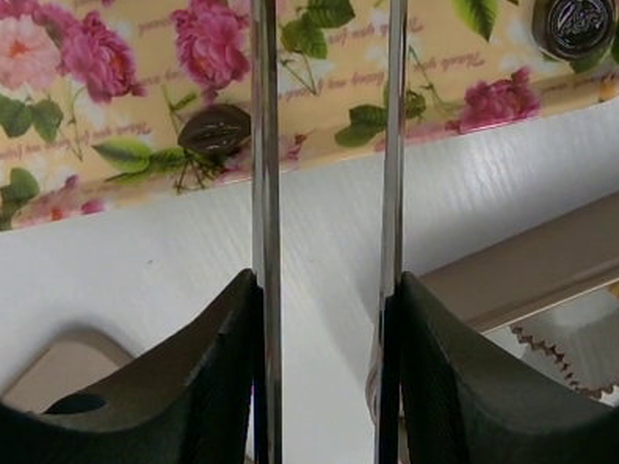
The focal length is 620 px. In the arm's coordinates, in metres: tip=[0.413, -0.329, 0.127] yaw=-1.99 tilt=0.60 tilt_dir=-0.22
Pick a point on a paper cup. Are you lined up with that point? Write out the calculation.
Paper cup: pixel (608, 344)
Where the gripper would land if lowered vertically: (363, 184)
Error right in the image: about 0.100 m
Error up in the image: about -0.060 m
Image right, in the arm's axes = (cos(yaw), sin(yaw)) = (cos(-1.99), sin(-1.99)) = (-0.407, -0.913)
Image up, in the arm's axes = (-sin(yaw), cos(yaw)) = (0.913, -0.407)
Move = error right * image right + error up * image up = 0.100 * (-0.407, -0.913) + (-0.060) * (0.913, -0.407) = (-0.095, -0.067) m
Target = tip + move = (0.413, -0.329) + (-0.095, -0.067) = (0.318, -0.396) m
Length of the move = sqrt((-0.095)^2 + (-0.067)^2) = 0.116 m
Lined up (within 0.02 m)? 0.116 >= 0.02, so no
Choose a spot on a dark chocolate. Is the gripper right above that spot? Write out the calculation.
Dark chocolate: pixel (577, 10)
Where the gripper would land if lowered vertically: (363, 184)
Error right in the image: about 0.072 m
Error up in the image: about 0.067 m
Image right, in the arm's axes = (cos(yaw), sin(yaw)) = (cos(-1.99), sin(-1.99)) = (-0.407, -0.913)
Image up, in the arm's axes = (-sin(yaw), cos(yaw)) = (0.913, -0.407)
Move = error right * image right + error up * image up = 0.072 * (-0.407, -0.913) + 0.067 * (0.913, -0.407) = (0.032, -0.093) m
Target = tip + move = (0.413, -0.329) + (0.032, -0.093) = (0.445, -0.422) m
Length of the move = sqrt(0.032^2 + (-0.093)^2) = 0.098 m
Lined up (within 0.02 m)? 0.098 >= 0.02, so no
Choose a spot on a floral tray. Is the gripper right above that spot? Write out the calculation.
Floral tray: pixel (41, 91)
Where the gripper would land if lowered vertically: (363, 184)
Error right in the image: about -0.135 m
Error up in the image: about 0.036 m
Image right, in the arm's axes = (cos(yaw), sin(yaw)) = (cos(-1.99), sin(-1.99)) = (-0.407, -0.913)
Image up, in the arm's axes = (-sin(yaw), cos(yaw)) = (0.913, -0.407)
Move = error right * image right + error up * image up = -0.135 * (-0.407, -0.913) + 0.036 * (0.913, -0.407) = (0.088, 0.109) m
Target = tip + move = (0.413, -0.329) + (0.088, 0.109) = (0.501, -0.220) m
Length of the move = sqrt(0.088^2 + 0.109^2) = 0.140 m
Lined up (within 0.02 m)? 0.140 >= 0.02, so no
